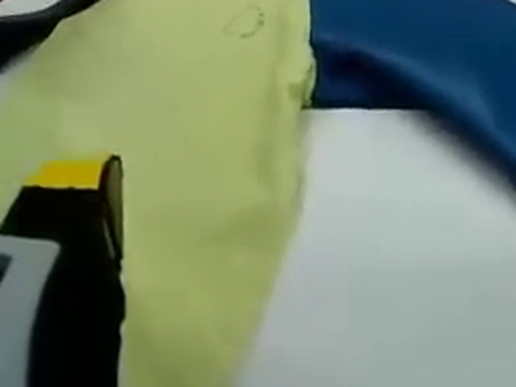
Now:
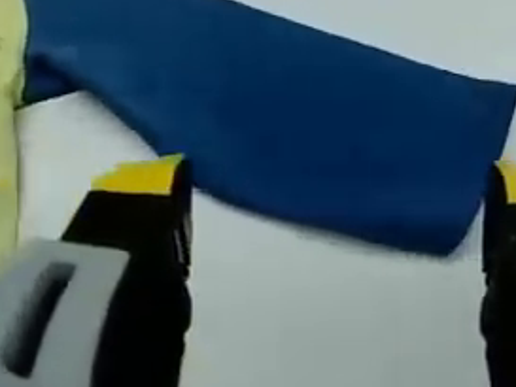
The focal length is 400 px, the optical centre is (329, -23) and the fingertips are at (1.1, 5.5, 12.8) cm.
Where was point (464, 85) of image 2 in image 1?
out of view
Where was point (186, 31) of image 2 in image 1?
out of view
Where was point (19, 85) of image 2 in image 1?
[311, 80]
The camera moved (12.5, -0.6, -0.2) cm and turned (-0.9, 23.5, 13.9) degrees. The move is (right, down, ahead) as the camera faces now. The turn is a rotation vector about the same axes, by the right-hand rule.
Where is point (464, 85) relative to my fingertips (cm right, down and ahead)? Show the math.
Match in image 1: out of view, so can't triangulate
Depth ≈ 17.0 cm
Right of the camera ≈ 6.1 cm
Down from the camera ≈ 4.9 cm
From the fingertips = (right, down, depth) − fingertips = (6.1, 4.9, 17.0) − (1.1, 5.5, 12.8) = (5.0, -0.6, 4.2) cm
Between the fingers? no
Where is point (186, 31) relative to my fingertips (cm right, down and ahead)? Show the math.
Match in image 1: out of view, so can't triangulate
Depth ≈ 22.2 cm
Right of the camera ≈ -8.4 cm
Down from the camera ≈ 3.1 cm
From the fingertips = (right, down, depth) − fingertips = (-8.4, 3.1, 22.2) − (1.1, 5.5, 12.8) = (-9.5, -2.4, 9.4) cm
Between the fingers? no
